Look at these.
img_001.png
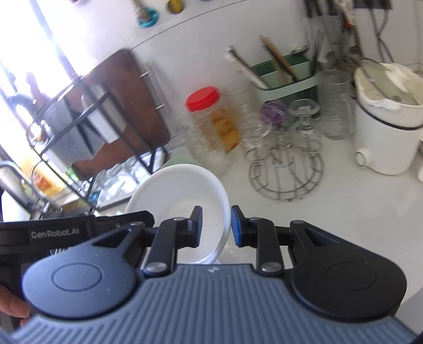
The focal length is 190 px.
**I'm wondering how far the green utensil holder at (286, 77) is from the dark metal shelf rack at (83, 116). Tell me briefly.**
I'd say 0.483 m.

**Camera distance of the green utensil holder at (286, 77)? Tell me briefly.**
It's roughly 0.418 m from the lens.

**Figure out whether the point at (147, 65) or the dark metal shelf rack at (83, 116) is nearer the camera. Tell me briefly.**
Closer: the dark metal shelf rack at (83, 116)

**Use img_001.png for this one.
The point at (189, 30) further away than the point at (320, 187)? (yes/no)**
yes

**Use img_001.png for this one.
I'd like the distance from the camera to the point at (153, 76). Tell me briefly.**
It's 0.453 m away.

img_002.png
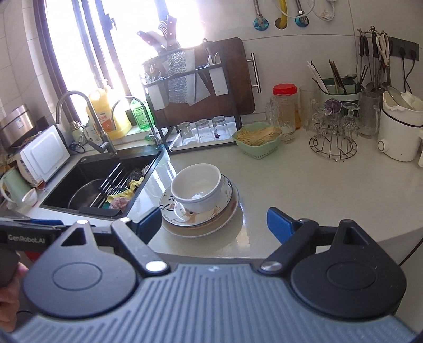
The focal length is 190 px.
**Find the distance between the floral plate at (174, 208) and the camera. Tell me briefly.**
0.471 m or so.

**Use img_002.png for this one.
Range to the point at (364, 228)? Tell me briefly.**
About 0.309 m from the camera.

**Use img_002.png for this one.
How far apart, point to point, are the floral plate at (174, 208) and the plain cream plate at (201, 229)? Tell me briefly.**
About 0.111 m.

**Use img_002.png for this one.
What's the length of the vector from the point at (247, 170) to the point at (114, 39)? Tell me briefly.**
Just about 0.933 m.

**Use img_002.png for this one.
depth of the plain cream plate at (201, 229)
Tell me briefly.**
Roughly 0.390 m.

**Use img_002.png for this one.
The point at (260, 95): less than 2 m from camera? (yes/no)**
yes

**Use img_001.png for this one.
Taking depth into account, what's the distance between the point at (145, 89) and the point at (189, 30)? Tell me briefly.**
About 0.192 m, straight-line.

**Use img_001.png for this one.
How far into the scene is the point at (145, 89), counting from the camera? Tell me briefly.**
That's 0.462 m.

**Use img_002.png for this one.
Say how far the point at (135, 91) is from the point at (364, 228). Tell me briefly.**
Somewhere around 1.102 m.

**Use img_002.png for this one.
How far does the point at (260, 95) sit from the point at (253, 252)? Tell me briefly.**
Around 0.588 m.

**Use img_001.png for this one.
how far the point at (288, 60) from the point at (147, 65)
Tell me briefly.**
Close to 0.367 m.

